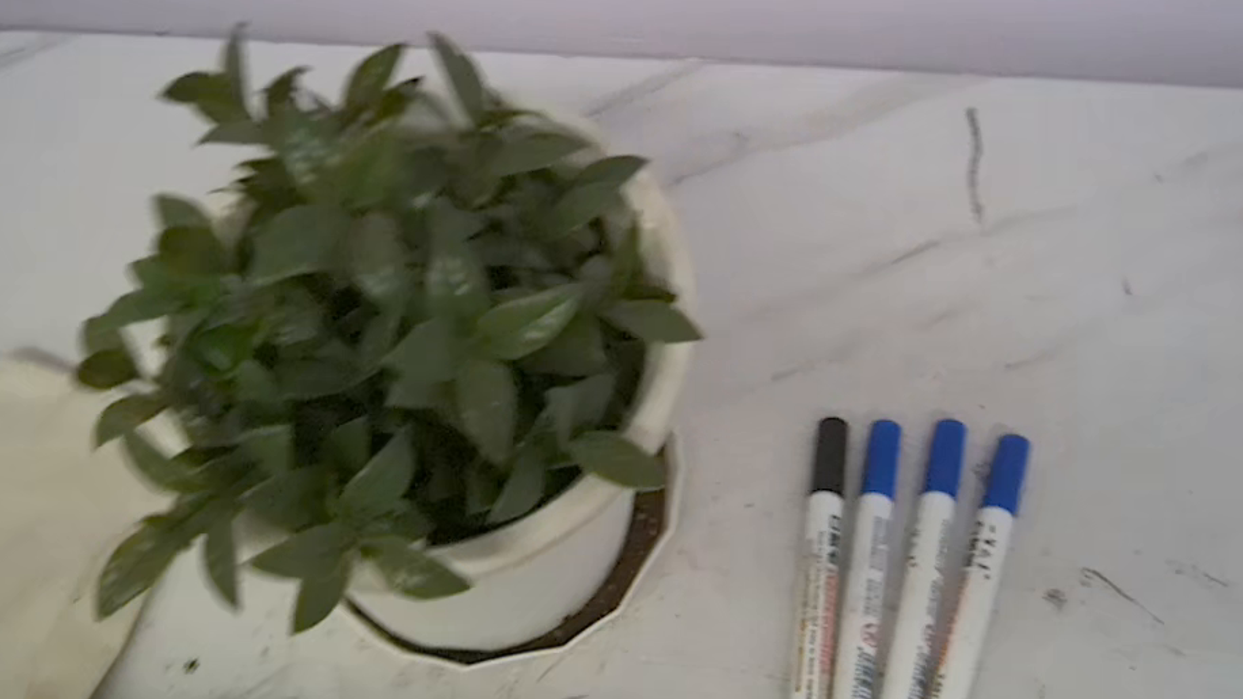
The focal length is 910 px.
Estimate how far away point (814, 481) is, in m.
0.385
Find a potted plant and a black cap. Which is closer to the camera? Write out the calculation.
Potted plant: at (470, 306), depth ≈ 21.4 cm
Black cap: at (832, 425), depth ≈ 39.3 cm
Depths: 21.4 < 39.3
Answer: potted plant
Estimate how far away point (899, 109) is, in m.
0.479
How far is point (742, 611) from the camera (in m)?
0.372
